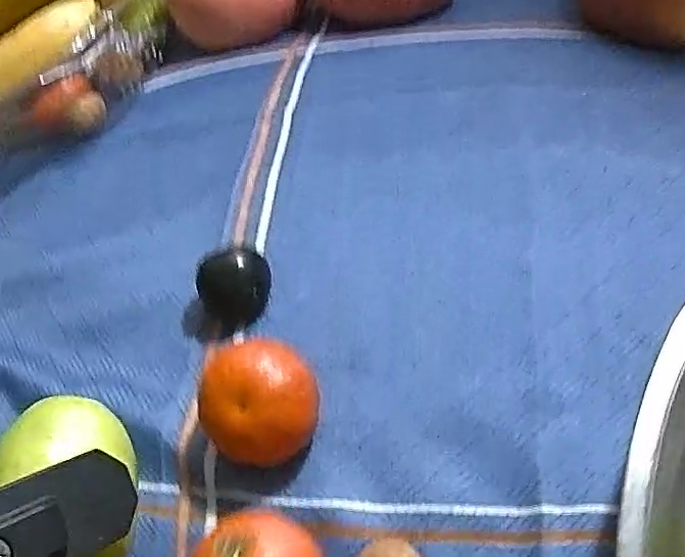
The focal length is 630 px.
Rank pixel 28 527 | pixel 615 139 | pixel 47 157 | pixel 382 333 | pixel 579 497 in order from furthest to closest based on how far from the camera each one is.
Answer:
pixel 47 157 > pixel 615 139 > pixel 382 333 > pixel 579 497 > pixel 28 527

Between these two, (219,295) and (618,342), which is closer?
(618,342)

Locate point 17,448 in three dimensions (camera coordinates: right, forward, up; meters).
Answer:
(-0.071, 0.120, -0.033)

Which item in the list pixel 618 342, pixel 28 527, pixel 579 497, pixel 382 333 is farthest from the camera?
pixel 382 333

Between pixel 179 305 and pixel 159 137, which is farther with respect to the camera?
pixel 159 137

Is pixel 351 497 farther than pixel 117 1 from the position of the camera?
No

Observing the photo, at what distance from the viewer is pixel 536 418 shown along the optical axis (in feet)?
0.561

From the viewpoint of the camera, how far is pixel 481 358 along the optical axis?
18.6 cm

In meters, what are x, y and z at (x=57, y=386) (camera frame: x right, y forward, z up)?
(-0.111, 0.225, -0.037)

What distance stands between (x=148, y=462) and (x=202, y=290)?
0.201 feet

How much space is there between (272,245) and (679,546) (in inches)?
6.68

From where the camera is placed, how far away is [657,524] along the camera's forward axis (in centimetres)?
12.4

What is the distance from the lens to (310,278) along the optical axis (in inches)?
8.69

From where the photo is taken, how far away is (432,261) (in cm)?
21.2

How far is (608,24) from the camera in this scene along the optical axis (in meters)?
0.261

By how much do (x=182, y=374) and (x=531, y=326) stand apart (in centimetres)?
11.8

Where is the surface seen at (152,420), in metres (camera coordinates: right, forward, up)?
(-0.065, 0.203, -0.046)

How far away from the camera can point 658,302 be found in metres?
0.181

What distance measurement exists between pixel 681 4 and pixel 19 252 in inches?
12.76

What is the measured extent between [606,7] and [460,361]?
18.8cm

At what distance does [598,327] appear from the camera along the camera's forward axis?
0.182 m

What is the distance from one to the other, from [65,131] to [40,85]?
0.036 metres

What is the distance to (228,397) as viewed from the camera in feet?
0.561
